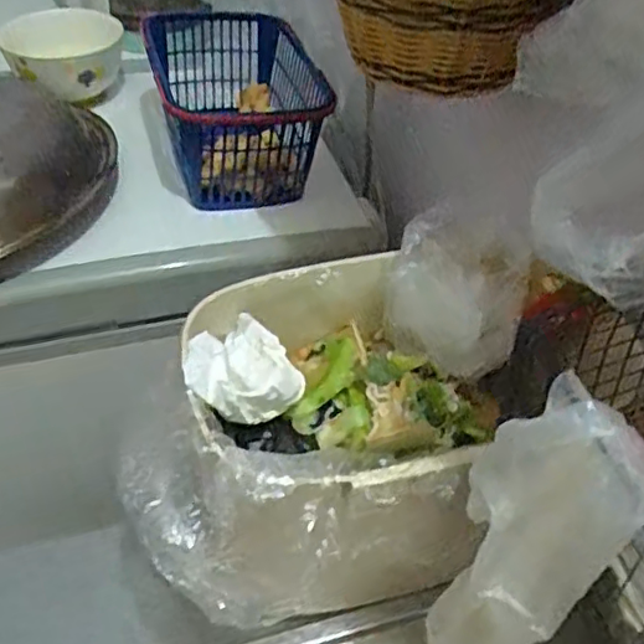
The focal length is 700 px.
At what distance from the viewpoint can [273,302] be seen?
44.7cm

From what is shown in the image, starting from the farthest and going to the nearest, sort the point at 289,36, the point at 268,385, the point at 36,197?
the point at 289,36 > the point at 36,197 > the point at 268,385

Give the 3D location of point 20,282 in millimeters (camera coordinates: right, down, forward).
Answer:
(-244, -32, 575)

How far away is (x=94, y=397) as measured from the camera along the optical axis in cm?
67.5

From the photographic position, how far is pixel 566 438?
224mm

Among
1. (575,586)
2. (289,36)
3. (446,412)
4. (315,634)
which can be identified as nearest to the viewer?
(575,586)

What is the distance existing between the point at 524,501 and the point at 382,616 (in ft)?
0.880

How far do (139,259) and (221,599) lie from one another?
352mm

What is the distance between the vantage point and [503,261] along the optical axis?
410 mm

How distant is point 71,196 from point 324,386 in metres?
0.324

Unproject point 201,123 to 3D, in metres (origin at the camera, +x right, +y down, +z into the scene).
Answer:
(-0.105, -0.174, 0.612)

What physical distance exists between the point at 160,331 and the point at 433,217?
1.064 feet

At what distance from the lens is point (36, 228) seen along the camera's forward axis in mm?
572

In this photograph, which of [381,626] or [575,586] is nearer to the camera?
[575,586]

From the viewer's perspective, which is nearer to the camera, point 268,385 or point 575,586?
point 575,586

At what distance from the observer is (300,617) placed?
1.534 feet

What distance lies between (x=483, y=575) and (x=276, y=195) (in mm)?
490

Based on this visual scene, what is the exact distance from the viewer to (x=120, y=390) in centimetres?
67.9

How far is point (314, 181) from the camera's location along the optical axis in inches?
27.51

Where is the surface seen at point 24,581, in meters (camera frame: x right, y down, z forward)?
(-0.204, 0.177, 0.493)

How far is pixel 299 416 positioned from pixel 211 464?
8.0 centimetres

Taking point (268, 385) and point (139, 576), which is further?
point (139, 576)

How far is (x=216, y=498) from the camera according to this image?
332mm
